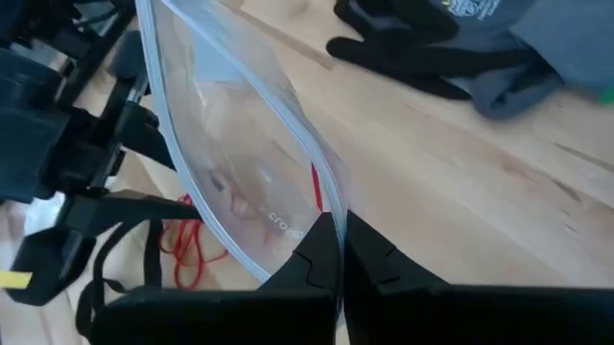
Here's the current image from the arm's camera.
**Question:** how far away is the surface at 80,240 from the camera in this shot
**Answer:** about 20.3 centimetres

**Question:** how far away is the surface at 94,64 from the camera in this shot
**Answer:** about 50.7 centimetres

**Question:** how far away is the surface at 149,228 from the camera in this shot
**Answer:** about 31.8 centimetres

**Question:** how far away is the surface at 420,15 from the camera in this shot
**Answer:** about 23.7 centimetres

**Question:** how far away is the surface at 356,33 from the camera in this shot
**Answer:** about 28.0 centimetres

